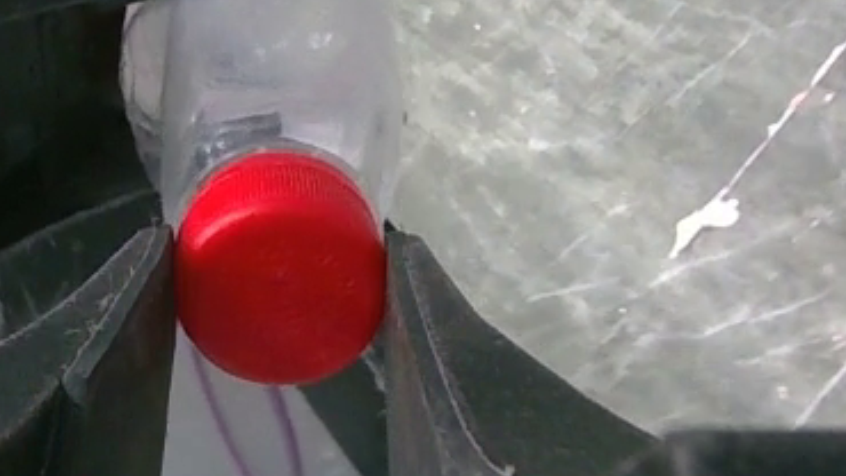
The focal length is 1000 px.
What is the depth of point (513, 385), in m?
0.09
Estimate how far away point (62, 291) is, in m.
0.22
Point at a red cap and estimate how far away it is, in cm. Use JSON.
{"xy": [277, 246], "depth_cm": 13.3}
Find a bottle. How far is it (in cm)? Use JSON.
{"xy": [257, 56], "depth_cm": 19.7}
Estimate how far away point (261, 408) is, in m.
0.62
